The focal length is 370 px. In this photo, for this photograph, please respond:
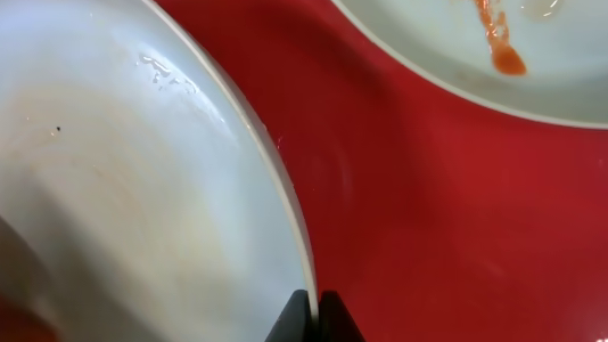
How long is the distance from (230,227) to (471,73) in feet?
0.27

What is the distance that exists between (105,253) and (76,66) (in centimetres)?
6.0

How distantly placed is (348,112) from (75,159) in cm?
8.8

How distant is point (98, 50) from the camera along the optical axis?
105mm

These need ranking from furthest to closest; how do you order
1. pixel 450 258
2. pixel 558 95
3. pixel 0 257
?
pixel 0 257
pixel 450 258
pixel 558 95

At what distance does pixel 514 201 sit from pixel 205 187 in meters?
0.10

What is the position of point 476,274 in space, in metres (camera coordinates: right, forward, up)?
(0.057, 0.119, -0.034)

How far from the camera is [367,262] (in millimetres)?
126

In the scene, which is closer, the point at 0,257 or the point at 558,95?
the point at 558,95

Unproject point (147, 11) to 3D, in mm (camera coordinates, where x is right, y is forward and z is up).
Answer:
(-41, 98, 42)

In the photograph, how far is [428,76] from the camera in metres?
0.10

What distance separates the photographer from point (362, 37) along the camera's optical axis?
115 millimetres

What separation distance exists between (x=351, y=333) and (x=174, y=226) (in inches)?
2.63

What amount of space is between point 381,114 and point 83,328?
0.431 feet

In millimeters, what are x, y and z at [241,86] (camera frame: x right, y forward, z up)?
(-21, 125, 29)

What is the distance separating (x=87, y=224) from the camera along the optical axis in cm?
12.5

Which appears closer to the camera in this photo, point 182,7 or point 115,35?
point 115,35

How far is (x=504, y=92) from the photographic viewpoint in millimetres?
101

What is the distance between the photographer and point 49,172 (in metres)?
0.12

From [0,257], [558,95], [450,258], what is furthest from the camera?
[0,257]

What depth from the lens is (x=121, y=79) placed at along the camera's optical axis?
0.11 metres

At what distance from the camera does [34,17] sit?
4.23 inches
